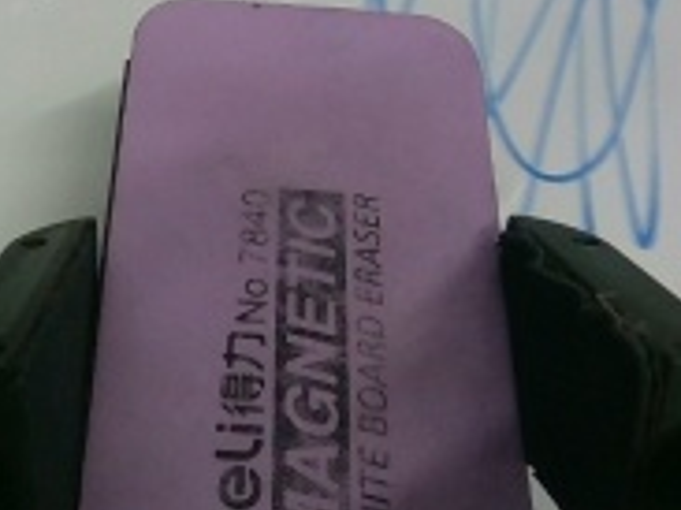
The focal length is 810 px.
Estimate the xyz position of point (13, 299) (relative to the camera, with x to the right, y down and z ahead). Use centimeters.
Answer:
(-3.1, 0.4, 7.4)

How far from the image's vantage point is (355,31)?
106 millimetres

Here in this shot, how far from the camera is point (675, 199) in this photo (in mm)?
153

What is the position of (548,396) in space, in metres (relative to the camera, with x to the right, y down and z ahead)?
(0.020, 0.014, 0.084)

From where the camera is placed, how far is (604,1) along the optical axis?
17.2cm

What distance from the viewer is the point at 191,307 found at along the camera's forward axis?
86 mm

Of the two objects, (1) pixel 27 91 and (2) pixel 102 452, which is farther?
(1) pixel 27 91

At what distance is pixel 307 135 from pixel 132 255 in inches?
1.02

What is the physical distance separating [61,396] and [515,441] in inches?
1.81

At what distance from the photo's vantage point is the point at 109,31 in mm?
146

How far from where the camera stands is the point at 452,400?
8.6cm

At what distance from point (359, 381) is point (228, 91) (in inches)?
1.55

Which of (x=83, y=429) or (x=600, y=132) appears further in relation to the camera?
(x=600, y=132)

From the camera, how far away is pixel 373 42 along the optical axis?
0.347ft

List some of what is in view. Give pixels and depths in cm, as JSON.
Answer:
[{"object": "purple eraser", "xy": [299, 362], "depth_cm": 8.5}]

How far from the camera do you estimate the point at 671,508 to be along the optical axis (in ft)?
0.245

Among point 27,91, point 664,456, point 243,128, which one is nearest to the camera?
point 664,456

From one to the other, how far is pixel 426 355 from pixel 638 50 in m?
0.106
